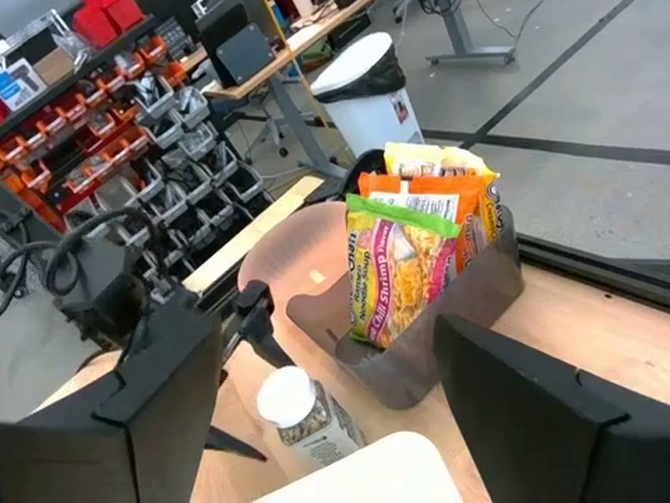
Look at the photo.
What is the separation between the fingertips and the snack bag at column 399, row 238? Answer: roughly 291 mm
What's the tool-frame vertical offset between the gripper's line and the white-lidded container at column 318, row 432? Answer: Roughly 180 mm down.
How far in the gripper's pointing direction does the white-lidded container at column 318, row 432 lie beyond the fingertips? Answer: Approx. 165 mm.
